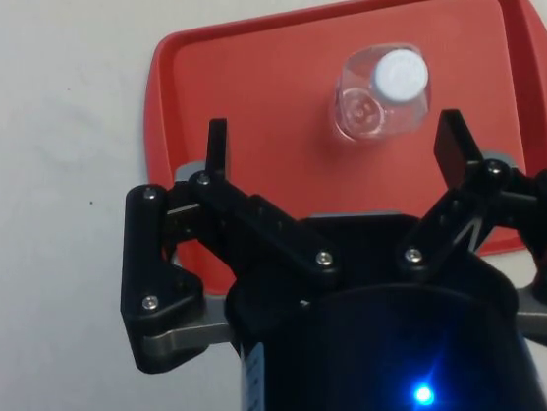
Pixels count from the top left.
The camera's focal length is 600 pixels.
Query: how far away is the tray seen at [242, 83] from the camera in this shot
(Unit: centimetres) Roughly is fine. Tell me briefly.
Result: Looks like 59 cm.
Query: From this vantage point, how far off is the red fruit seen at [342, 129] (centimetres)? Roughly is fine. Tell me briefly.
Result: There isn't a red fruit in this view.
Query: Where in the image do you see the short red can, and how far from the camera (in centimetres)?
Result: I don't see a short red can.
